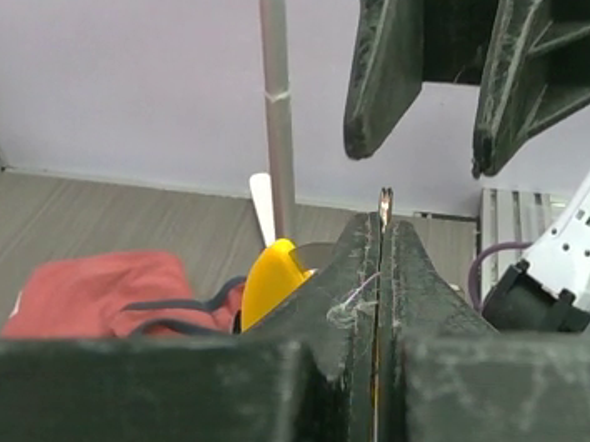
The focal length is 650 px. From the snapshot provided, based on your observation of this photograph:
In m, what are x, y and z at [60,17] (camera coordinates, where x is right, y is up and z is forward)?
(-0.291, 0.256, 0.839)

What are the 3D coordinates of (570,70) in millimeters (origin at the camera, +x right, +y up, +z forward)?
(88, 48, 197)

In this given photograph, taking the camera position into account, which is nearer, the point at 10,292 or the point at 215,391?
the point at 215,391

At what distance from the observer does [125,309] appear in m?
0.68

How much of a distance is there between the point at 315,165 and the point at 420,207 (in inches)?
6.11

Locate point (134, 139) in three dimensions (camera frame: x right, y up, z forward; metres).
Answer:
(-0.220, 0.115, 0.936)

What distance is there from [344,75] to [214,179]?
0.844 feet

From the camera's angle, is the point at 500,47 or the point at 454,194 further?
the point at 454,194

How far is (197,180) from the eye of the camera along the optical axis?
3.128 ft

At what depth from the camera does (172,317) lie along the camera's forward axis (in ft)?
2.19

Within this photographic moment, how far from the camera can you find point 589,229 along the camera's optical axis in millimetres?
512

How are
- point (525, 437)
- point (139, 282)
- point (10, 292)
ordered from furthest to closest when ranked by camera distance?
point (10, 292)
point (139, 282)
point (525, 437)

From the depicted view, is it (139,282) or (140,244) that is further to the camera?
(140,244)

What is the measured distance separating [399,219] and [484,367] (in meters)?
0.83

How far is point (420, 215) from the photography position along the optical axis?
2.853ft

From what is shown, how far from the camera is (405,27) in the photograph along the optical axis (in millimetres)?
189

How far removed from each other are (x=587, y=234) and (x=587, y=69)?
35.6cm

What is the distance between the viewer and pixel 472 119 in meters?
0.80

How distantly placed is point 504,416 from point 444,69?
20.2cm

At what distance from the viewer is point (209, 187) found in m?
0.91

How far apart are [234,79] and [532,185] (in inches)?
16.46

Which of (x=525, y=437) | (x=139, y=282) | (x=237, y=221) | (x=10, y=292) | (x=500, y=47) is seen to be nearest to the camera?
(x=525, y=437)

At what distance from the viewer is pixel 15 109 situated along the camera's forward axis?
3.132 feet
